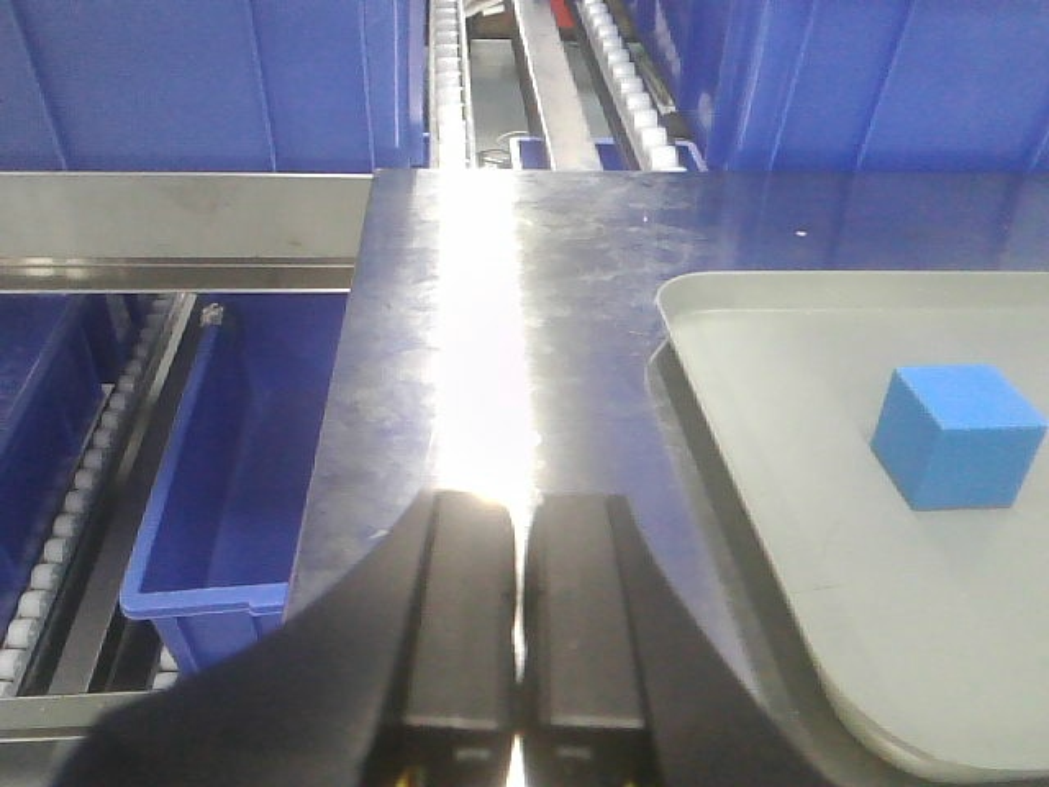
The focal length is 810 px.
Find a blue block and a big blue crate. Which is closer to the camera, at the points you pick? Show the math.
Blue block: at (959, 435), depth ≈ 25.4 cm
Big blue crate: at (208, 569), depth ≈ 91.7 cm
Depths: 25.4 < 91.7
Closer to the camera: blue block
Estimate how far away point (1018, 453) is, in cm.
25.9
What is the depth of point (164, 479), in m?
0.83
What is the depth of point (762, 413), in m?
0.32
